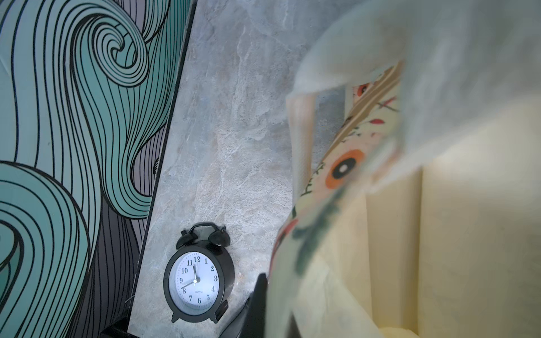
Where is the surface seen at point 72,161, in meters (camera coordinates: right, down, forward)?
(-0.289, -0.017, 0.282)

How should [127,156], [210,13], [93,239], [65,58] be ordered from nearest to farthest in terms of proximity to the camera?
[65,58] < [93,239] < [127,156] < [210,13]

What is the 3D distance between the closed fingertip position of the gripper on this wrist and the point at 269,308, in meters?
0.026

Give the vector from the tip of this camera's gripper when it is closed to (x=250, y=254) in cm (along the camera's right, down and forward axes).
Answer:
(-2.6, 7.6, 22.3)

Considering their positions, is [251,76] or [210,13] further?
[210,13]

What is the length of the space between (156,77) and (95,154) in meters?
0.195

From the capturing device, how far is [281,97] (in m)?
0.344

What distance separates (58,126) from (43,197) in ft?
0.304

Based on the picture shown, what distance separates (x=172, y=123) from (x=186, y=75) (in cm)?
9.8

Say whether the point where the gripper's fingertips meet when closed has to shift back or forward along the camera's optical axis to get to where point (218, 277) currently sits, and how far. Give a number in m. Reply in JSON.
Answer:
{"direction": "forward", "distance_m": 0.188}

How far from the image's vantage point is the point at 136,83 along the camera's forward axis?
1.195 ft

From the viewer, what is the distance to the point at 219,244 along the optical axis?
30.9cm

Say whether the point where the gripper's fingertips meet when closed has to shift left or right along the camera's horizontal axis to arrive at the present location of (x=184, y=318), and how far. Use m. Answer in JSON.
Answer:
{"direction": "left", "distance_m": 0.122}

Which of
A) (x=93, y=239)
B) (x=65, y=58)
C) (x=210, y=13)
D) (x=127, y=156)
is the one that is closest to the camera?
(x=65, y=58)

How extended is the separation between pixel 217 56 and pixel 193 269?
376 mm

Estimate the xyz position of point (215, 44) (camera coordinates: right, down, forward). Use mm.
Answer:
(-105, -247, 390)

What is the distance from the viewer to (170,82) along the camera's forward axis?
1.470 ft

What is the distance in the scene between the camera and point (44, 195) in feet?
0.835

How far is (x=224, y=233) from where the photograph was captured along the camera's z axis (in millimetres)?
323

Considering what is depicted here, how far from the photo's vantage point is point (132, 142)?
0.370 m

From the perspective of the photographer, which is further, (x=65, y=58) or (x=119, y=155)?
(x=119, y=155)

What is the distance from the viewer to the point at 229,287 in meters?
0.299

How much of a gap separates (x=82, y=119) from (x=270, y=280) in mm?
369

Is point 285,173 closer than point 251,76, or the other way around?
point 285,173

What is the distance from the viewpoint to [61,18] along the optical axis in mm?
251

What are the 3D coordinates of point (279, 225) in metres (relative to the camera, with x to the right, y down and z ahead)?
(0.021, 0.081, 0.313)

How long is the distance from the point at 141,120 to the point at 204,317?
35.6cm
